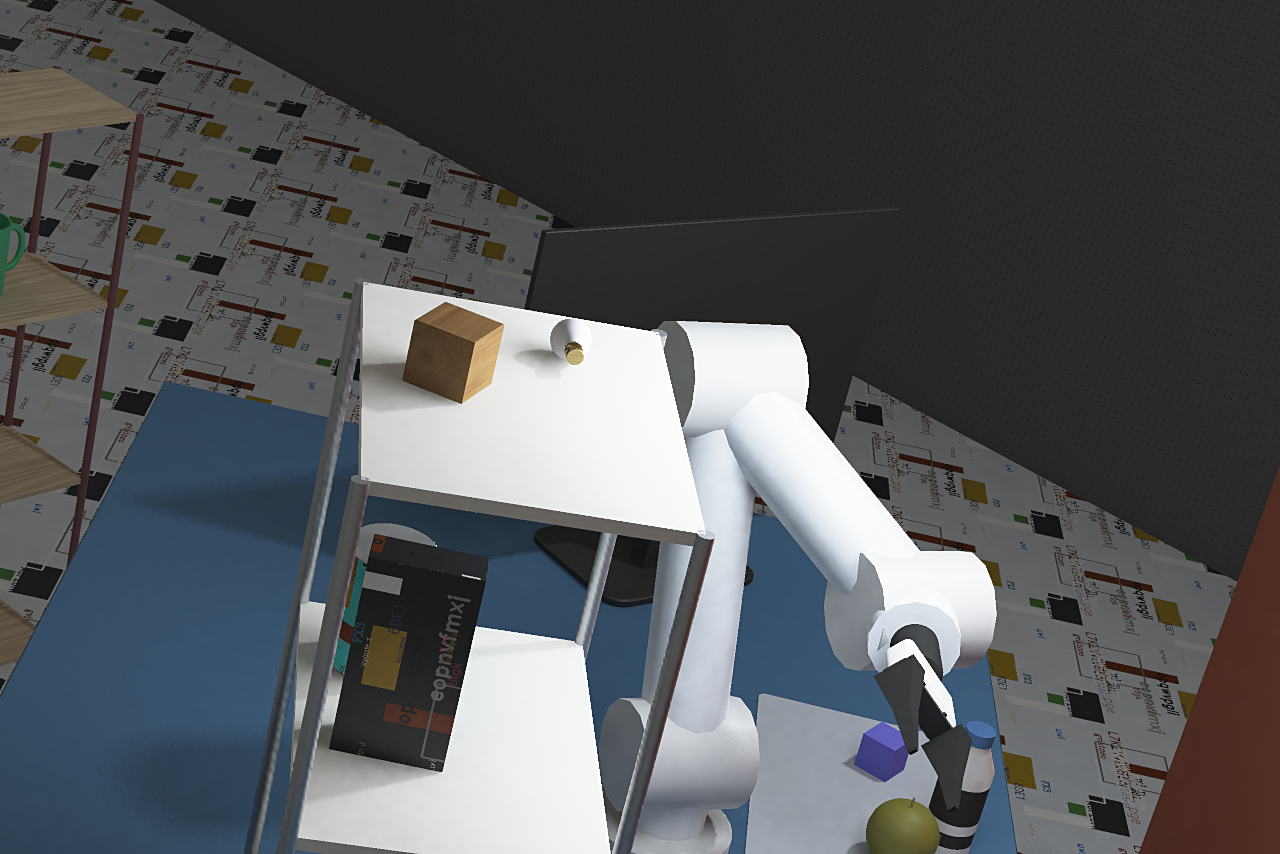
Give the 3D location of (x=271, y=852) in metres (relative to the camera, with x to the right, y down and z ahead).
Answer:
(-0.330, 0.381, 2.371)

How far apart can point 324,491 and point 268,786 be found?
0.29 m

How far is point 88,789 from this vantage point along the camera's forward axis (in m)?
2.40

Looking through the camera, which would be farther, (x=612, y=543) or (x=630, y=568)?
(x=630, y=568)

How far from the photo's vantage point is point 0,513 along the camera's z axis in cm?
426.2

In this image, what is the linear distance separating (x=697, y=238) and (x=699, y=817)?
0.68 meters

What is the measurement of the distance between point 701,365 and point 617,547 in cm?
72.3

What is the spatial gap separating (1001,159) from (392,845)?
356.2 cm

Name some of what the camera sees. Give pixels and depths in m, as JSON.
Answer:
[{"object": "bottle", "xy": [973, 794], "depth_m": 2.572}]

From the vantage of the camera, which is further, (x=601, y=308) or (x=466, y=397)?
(x=601, y=308)

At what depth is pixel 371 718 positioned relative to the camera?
1979 millimetres

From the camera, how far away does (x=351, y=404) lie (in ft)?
16.12

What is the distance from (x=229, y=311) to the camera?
5165 millimetres

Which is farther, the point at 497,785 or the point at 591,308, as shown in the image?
the point at 591,308

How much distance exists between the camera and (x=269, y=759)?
2239 mm

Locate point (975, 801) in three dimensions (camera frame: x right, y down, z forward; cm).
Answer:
(32.6, 36.4, 257.7)

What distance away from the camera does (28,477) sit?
12.427 feet

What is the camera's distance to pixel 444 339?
6.202 feet
